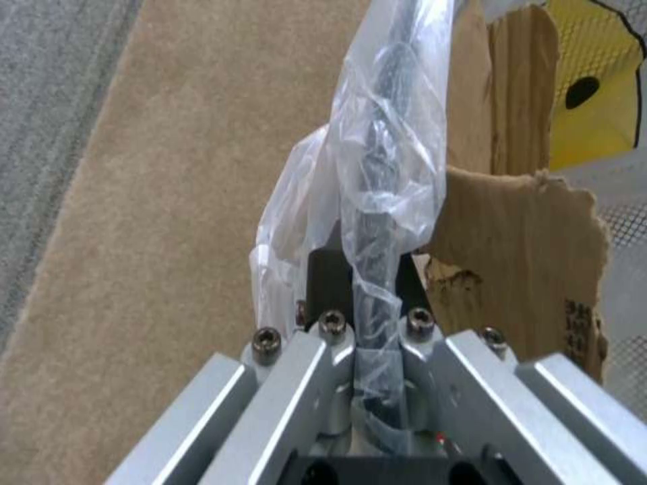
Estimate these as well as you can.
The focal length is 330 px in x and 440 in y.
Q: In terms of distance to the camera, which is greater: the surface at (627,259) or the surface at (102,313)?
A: The surface at (102,313).
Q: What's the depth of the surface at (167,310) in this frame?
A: ~0.353 m.
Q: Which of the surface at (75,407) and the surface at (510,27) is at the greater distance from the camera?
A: The surface at (75,407).
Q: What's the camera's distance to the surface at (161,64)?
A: ~0.457 m.
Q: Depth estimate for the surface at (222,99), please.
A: ~0.454 m.
